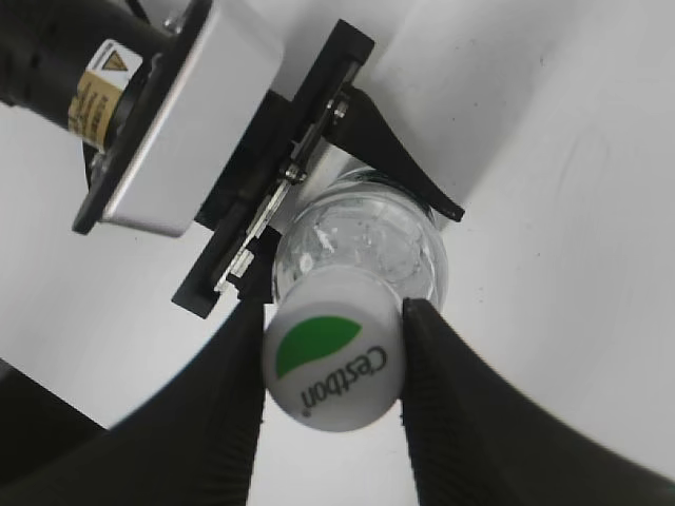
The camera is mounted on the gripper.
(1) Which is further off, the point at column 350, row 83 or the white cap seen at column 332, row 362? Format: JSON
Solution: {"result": "point at column 350, row 83"}
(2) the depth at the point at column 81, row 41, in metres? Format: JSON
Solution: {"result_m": 0.196}
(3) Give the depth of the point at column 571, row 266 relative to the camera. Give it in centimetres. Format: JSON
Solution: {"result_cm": 27.0}
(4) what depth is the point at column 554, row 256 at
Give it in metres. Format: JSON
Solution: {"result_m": 0.271}
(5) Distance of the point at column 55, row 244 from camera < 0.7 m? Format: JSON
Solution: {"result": true}
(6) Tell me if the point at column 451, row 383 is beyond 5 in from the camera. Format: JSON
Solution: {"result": false}
